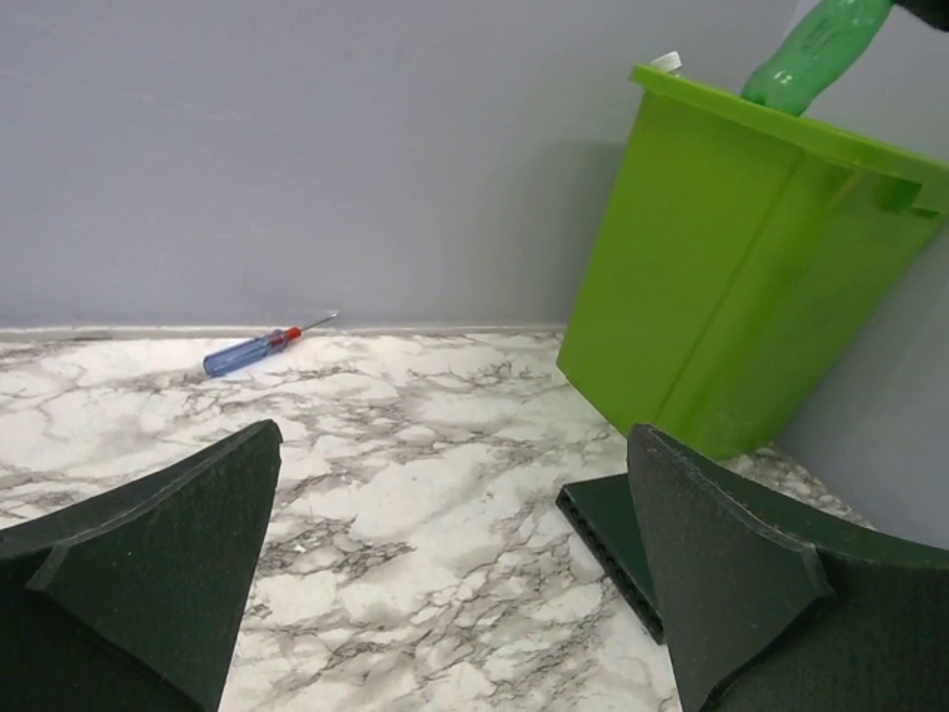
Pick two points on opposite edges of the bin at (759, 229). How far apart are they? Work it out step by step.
Actual size ≈ 31.5 cm
Opposite edges: (598, 237), (862, 323)
Apparent size = √((862 − 598)² + (323 − 237)²) = 278 px
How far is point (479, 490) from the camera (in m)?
0.560
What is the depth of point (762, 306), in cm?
54.6
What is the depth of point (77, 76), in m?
0.495
